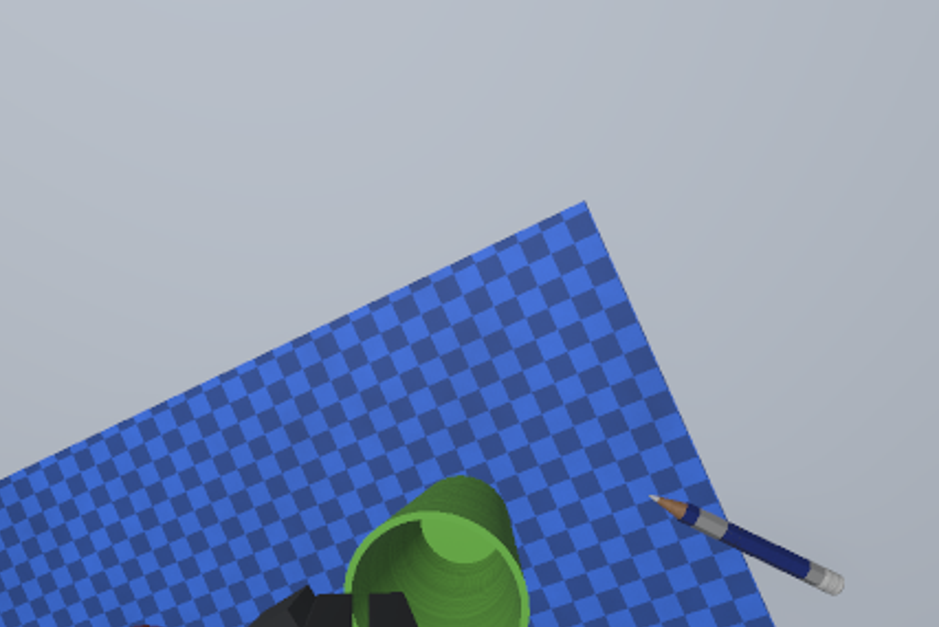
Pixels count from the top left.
wrist-cam vertical offset from the gripper's centerline to the point at column 590, row 388 - 5.2 cm up
finger alignment to the point at column 588, row 295 - 11.5 cm right, 9.9 cm up
the cup located at column 447, row 568 horizontal offset from tool tip - 4.6 cm right
finger-to-pencil located at column 753, row 546 gap - 24.7 cm
TCP to the cup located at column 447, row 568 along tool axis - 19.3 cm
TCP lateral offset to the point at column 34, row 520 - 20.5 cm left
left/right shift for the point at column 590, row 388 - 11.8 cm right
